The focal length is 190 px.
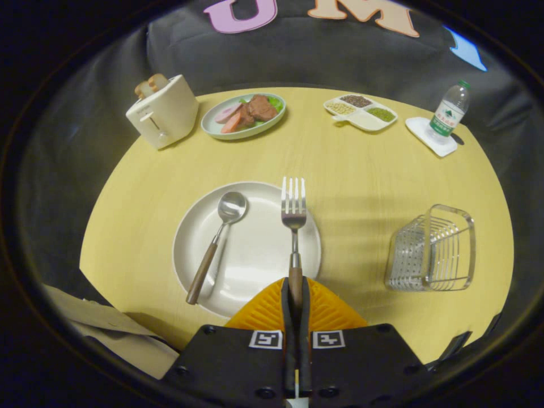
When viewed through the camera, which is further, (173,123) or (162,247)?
(173,123)

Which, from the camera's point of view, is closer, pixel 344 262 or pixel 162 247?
pixel 344 262

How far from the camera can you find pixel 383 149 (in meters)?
0.316

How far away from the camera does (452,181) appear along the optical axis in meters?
0.248

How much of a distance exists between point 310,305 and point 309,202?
0.216m

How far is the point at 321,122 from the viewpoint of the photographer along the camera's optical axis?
0.383m

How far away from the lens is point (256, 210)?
295mm

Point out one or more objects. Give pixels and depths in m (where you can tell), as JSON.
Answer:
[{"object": "yellow table", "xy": [362, 170], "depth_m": 0.302}, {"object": "wire cutlery holder", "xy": [433, 249]}, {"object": "spoon", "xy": [216, 241], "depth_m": 0.267}, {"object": "fork", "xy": [293, 218], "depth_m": 0.167}, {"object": "white plate", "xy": [254, 255], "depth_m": 0.265}]

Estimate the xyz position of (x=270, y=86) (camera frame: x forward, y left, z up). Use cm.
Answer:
(58.9, 2.8, 52.8)

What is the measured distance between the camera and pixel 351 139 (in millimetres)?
343

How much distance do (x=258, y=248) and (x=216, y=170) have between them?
203mm

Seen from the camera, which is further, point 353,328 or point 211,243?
point 211,243

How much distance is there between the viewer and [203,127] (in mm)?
407

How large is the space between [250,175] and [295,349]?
1.045 ft

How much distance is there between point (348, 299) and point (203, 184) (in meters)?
0.344

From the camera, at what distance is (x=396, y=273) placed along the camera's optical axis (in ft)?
0.593

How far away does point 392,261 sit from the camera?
202mm

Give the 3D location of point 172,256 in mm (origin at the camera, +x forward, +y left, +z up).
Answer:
(257, 162, -92)
